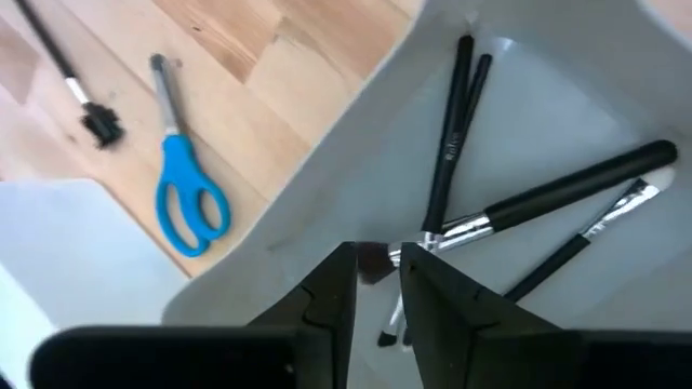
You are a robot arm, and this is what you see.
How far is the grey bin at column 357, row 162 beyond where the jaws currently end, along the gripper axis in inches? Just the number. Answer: 3.1
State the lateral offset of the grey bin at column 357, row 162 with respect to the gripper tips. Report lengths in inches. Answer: 0.2 to the left
